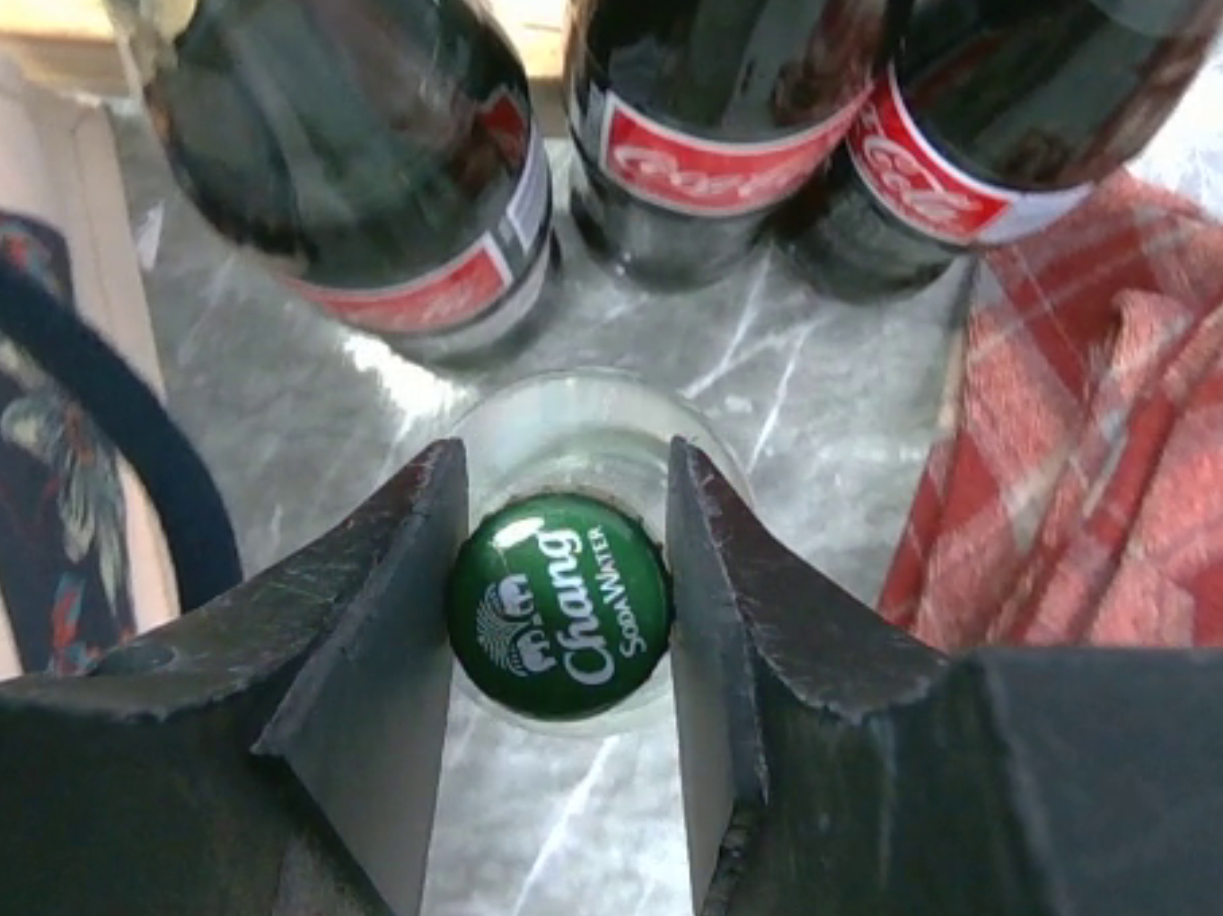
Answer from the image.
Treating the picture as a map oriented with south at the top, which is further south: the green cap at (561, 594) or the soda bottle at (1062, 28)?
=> the soda bottle
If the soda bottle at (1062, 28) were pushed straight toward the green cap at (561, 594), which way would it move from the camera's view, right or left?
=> left
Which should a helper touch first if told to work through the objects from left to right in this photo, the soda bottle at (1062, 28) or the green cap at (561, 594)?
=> the green cap
